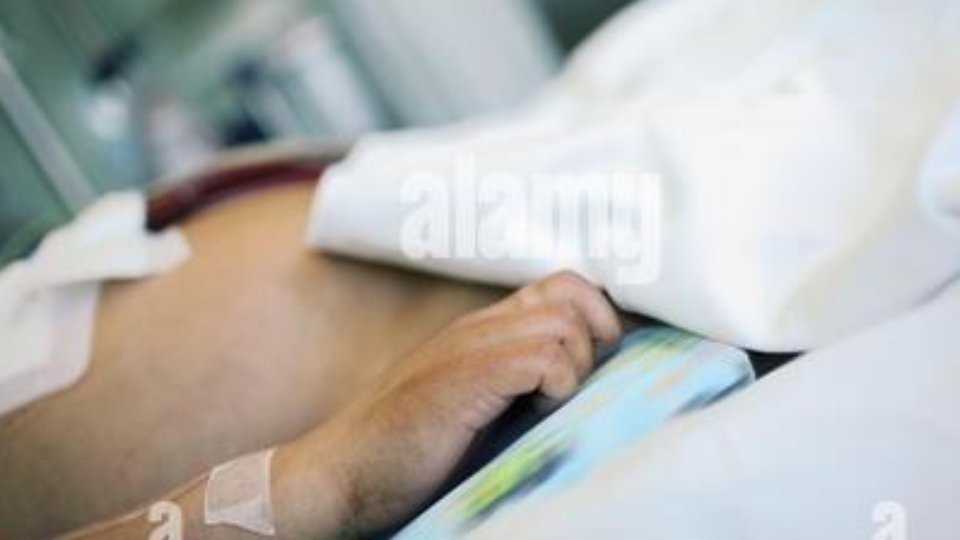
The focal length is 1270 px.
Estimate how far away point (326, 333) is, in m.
0.585
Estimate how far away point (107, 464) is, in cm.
53.7
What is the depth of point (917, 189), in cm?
46.1
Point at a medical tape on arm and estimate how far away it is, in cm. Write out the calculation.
Location: (242, 495)
Edge pixels: (235, 526), (252, 454)
Size in the image = √((252 − 235)² + (526 − 454)²) = 74 px
Actual size ≈ 2.8 cm
Depth = focal length × actual size ÷ size in the image = 1270 × 2.8 ÷ 74 = 48.1 cm
